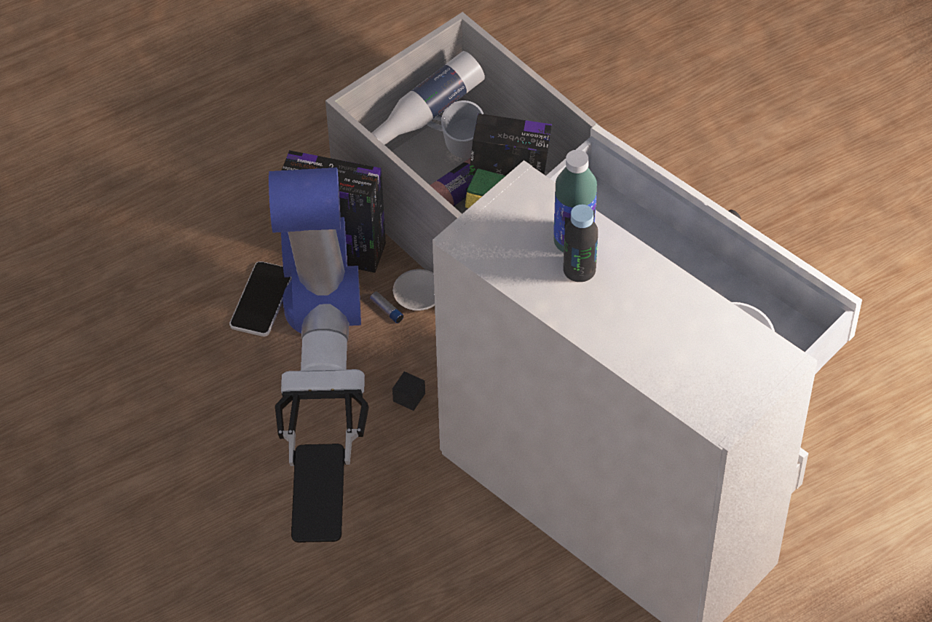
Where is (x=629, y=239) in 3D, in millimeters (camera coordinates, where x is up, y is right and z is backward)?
(99, 228, -3222)

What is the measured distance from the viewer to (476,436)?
11.565 feet

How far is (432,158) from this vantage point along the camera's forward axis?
401.4cm

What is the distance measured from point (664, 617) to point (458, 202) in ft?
2.810

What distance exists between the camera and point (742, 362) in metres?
3.098

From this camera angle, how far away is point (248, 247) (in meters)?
3.905

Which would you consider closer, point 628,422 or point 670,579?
point 628,422

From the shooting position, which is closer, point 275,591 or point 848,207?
point 275,591

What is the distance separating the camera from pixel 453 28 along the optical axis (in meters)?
3.914

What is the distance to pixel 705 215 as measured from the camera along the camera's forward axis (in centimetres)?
328.9

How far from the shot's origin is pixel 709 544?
10.552 ft

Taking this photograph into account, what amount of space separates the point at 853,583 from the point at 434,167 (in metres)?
1.045

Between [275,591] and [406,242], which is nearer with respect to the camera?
[275,591]

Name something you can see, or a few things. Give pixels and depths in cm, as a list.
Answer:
- phone [317, 493]: 337.3 cm
- bottle [572, 192]: 310.5 cm

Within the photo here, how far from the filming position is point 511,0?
4239 mm

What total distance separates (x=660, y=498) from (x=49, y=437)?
1.043 metres

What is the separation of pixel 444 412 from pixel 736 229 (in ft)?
1.878

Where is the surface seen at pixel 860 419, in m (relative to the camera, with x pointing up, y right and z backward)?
(-0.173, 0.629, -3.688)
